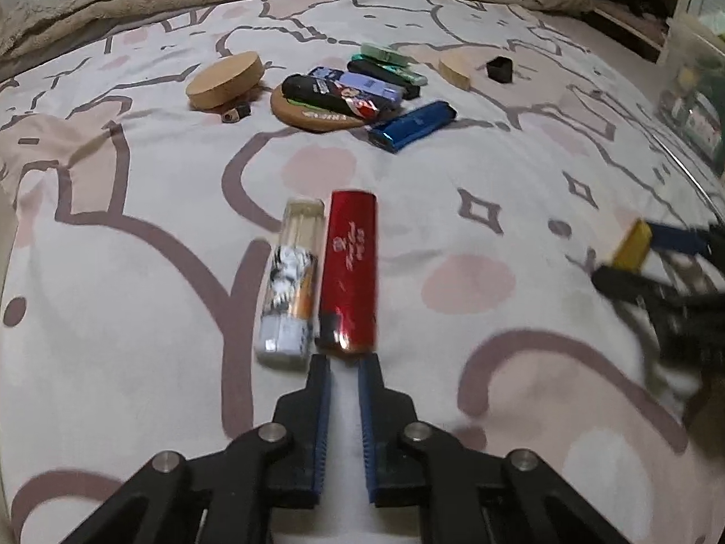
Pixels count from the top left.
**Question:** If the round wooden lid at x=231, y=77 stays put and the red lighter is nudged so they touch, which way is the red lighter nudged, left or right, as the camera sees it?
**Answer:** left

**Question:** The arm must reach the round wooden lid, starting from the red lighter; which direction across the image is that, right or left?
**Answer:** left

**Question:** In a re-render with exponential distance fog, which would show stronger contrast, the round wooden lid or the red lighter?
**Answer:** the red lighter

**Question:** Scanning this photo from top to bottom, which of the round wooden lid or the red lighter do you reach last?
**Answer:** the red lighter

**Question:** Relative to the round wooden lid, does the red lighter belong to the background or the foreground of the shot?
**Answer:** the foreground

